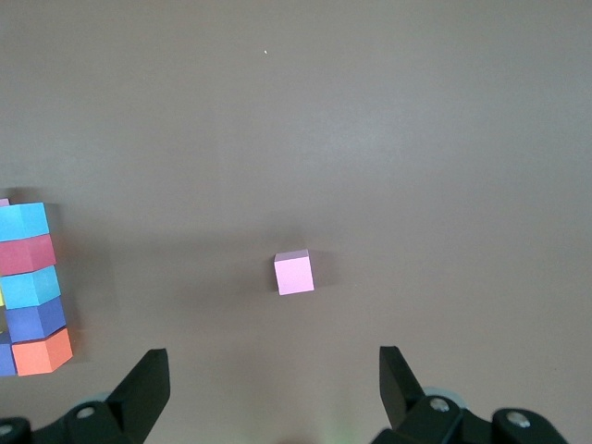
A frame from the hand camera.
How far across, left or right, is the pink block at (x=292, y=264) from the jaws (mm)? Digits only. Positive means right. +6
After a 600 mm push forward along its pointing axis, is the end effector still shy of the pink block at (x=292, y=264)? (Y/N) N
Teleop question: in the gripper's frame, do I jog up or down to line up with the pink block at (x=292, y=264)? down
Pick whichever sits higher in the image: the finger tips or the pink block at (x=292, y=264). the pink block at (x=292, y=264)
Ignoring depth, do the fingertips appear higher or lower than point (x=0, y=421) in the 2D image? higher
